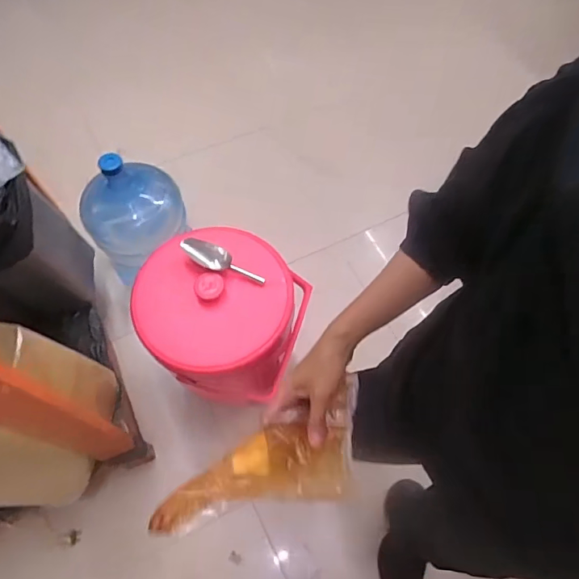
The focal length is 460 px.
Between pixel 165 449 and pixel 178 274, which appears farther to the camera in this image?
pixel 165 449

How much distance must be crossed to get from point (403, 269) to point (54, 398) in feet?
1.92

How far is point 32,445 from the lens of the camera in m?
0.85

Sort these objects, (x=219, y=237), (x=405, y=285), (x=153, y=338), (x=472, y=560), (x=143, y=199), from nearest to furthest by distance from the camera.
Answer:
(x=405, y=285) → (x=472, y=560) → (x=153, y=338) → (x=219, y=237) → (x=143, y=199)

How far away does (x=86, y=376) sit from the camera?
1.01m

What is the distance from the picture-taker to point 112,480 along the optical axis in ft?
3.88

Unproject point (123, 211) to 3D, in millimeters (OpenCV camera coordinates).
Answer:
(-413, -195, 1162)

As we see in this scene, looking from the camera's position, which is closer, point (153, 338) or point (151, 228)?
point (153, 338)

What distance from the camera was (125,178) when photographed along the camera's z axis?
114.0 cm

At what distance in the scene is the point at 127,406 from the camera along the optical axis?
119.0 centimetres

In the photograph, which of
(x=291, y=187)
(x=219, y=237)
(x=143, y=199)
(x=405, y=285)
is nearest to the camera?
(x=405, y=285)

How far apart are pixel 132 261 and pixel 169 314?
1.310 feet

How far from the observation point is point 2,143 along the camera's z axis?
2.982 ft

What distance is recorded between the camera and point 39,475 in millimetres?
900

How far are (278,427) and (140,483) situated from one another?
885 mm

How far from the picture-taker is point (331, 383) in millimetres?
463

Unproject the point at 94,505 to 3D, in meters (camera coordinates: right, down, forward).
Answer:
(-0.481, 0.532, 1.142)

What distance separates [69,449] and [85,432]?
0.09 m

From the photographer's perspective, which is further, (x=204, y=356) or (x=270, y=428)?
(x=204, y=356)

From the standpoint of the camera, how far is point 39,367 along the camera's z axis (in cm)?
90.5

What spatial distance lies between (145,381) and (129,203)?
0.48 meters

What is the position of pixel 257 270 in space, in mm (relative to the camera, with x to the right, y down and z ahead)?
(-66, -40, 959)

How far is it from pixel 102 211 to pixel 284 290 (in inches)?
20.48
